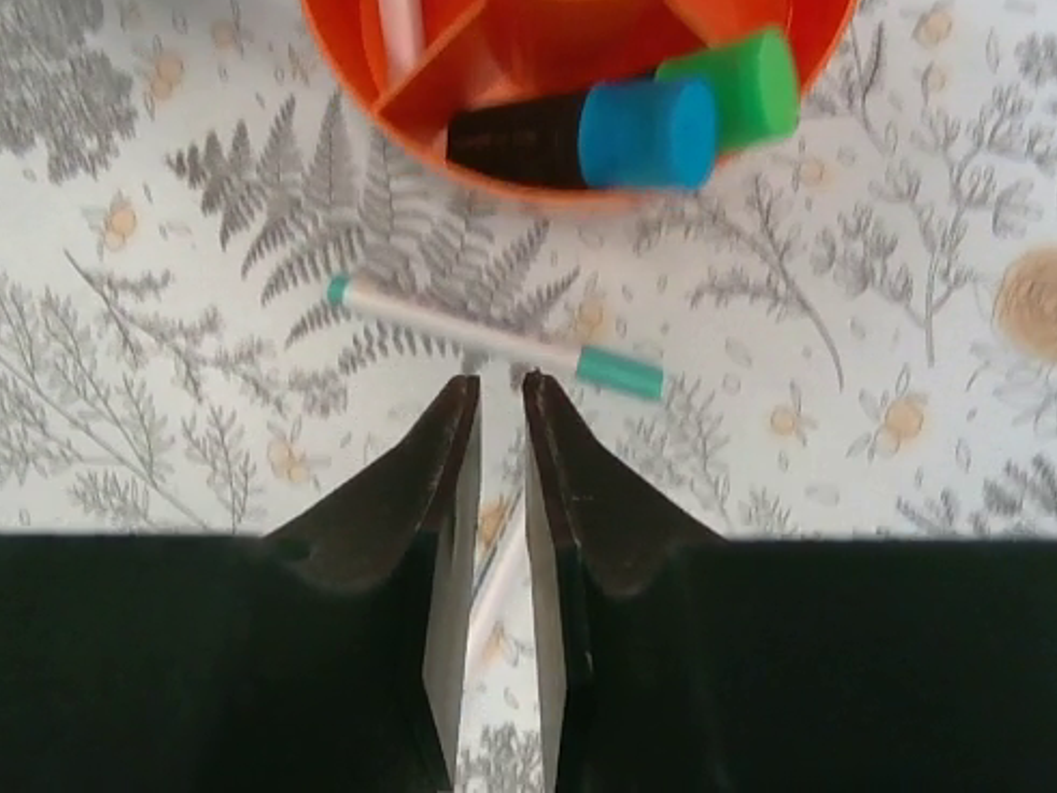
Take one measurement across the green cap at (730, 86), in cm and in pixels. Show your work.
Real span ≈ 2.5 cm
Opposite edges: (717, 47), (752, 147)
Span in pixels = √((752 − 717)² + (147 − 47)²) = 106 px
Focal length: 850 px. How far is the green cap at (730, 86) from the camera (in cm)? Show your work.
Depth = focal length × real span ÷ span in pixels = 850 × 2.5 ÷ 106 = 20.0 cm
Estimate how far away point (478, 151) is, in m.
0.24
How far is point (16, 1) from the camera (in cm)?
32.1
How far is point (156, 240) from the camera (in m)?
0.32
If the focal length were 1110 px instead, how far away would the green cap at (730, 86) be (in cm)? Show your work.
Depth = focal length × real span ÷ span in pixels = 1110 × 2.5 ÷ 106 = 26.2 cm
